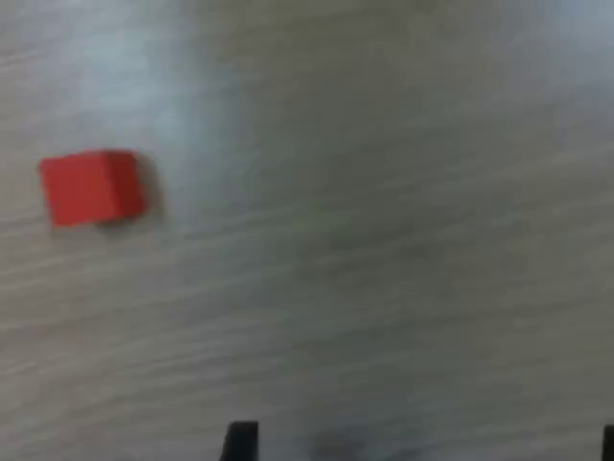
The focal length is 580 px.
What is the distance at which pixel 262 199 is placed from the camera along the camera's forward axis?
23.1cm

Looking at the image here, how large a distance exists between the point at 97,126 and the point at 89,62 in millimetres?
24

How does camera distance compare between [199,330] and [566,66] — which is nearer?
[566,66]

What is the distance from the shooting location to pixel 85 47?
0.751 feet

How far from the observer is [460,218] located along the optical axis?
0.224m

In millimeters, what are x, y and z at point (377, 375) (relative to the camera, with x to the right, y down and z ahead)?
(29, 57, 236)

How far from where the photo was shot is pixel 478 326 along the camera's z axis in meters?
0.229

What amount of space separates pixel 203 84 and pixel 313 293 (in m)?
0.092

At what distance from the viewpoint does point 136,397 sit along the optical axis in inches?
9.72

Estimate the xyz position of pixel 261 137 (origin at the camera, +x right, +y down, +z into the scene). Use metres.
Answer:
(-0.017, -0.037, 0.227)

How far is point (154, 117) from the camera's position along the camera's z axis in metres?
0.230

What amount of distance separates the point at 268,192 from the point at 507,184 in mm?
91

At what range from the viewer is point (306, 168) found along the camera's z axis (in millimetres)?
227

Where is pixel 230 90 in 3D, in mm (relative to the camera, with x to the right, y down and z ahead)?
(-29, -54, 226)

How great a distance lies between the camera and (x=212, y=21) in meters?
0.223

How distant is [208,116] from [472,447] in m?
0.167

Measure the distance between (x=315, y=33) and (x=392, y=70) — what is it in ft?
0.106

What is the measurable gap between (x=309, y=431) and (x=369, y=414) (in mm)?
26

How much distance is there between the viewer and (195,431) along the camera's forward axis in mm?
246

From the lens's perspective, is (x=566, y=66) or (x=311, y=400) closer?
(x=566, y=66)
